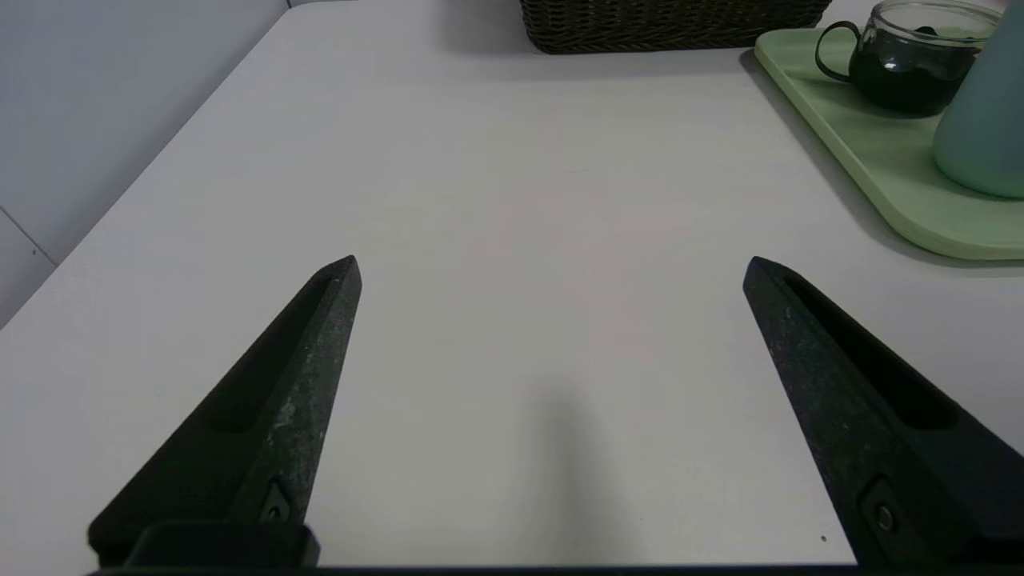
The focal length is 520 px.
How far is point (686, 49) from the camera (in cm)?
42.2
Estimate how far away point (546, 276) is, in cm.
25.3
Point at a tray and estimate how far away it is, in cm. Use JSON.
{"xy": [962, 222], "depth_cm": 26.2}
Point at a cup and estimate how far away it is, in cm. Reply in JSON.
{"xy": [922, 38], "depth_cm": 30.6}
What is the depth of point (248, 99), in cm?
40.0
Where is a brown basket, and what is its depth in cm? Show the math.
Location: (570, 25)
Edges: (526, 26), (808, 26)
Size in pixels = 808 - 526 = 282 px
True size: about 22.5 cm
Distance from the camera = focal length * true size / size in pixels = 520 * 22.5 / 282 = 41.5 cm
